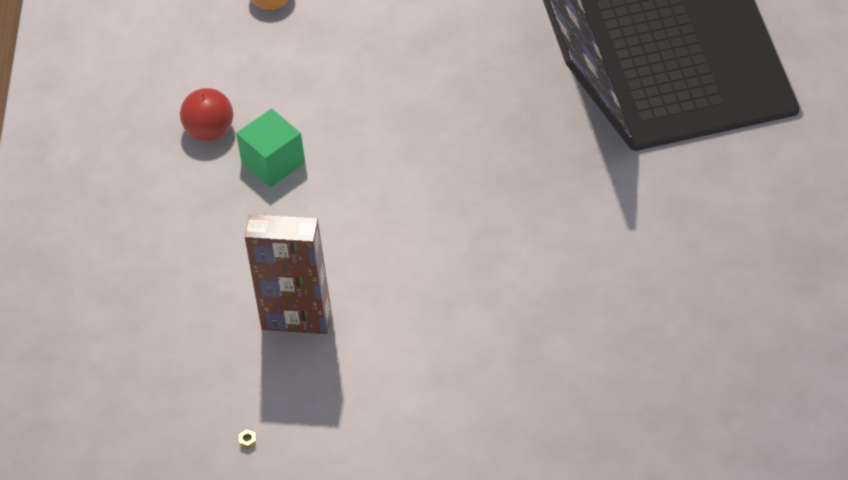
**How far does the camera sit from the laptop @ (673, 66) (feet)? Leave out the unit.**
12.7

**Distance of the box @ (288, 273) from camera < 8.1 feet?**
no

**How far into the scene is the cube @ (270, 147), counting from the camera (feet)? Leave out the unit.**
12.3

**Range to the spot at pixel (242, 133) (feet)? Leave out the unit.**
12.4

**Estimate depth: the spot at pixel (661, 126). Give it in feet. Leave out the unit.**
12.5

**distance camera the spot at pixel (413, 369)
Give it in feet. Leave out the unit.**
11.8

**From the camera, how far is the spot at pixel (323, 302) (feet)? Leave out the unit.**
11.8

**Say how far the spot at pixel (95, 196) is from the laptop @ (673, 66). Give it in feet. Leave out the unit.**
2.6

